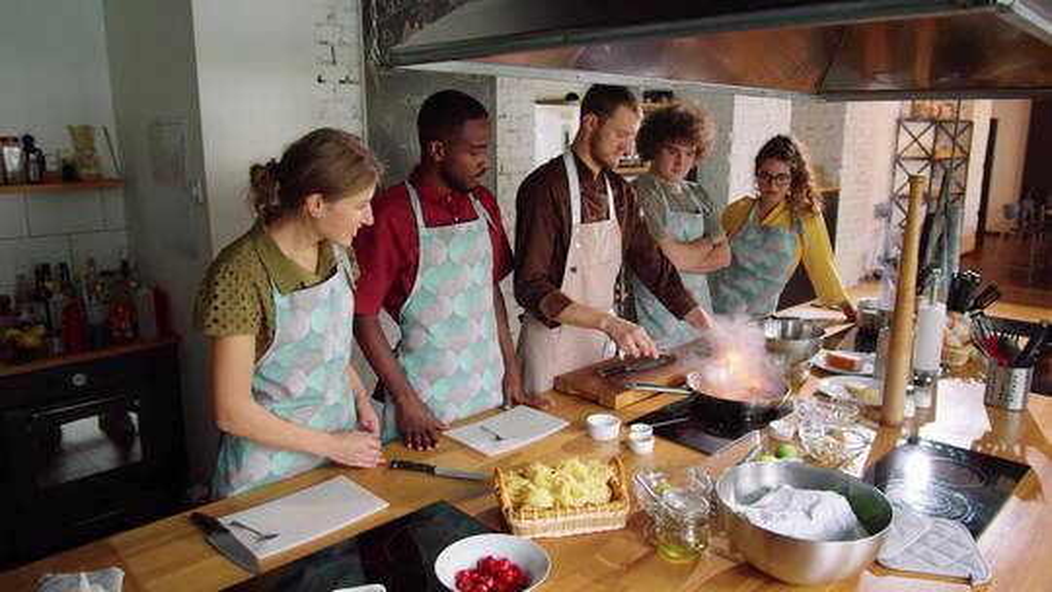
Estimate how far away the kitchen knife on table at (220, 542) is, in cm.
133.3
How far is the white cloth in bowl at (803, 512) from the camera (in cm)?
124.2
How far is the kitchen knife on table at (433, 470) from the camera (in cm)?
160.4
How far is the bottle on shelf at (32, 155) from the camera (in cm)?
316.6
